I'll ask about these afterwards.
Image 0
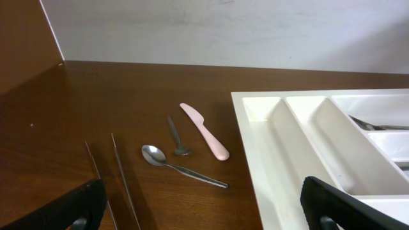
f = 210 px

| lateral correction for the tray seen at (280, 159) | Right. |
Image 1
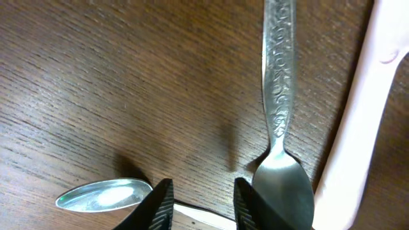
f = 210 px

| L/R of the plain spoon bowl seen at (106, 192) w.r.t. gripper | Left. |
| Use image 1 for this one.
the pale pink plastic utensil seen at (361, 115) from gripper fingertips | 7.4 cm. |
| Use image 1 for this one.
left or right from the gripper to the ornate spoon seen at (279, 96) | Right. |
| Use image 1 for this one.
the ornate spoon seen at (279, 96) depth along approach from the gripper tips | 0.6 cm. |
